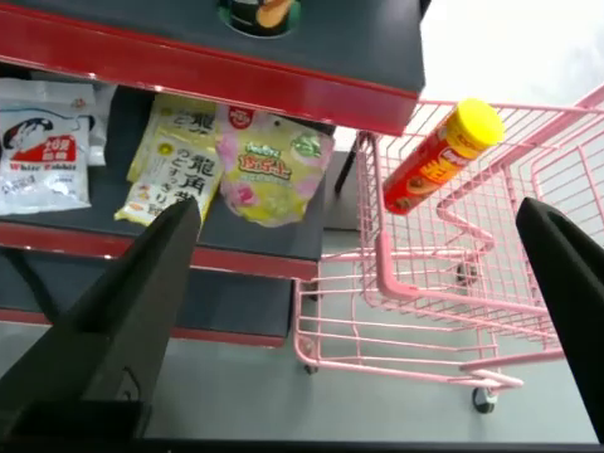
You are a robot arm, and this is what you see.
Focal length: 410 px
[request] What distance is there between the point at column 394, row 20 and the point at column 244, row 403 (centimetres)?
[reply] 96.9 centimeters.
[request] What distance is the point at column 394, row 20 from the camera at (centimetres)?
[reply] 35.9 centimeters.
[request] Is the point at column 9, row 336 at less than 40 centimeters from the camera? Answer yes or no.
[reply] No.
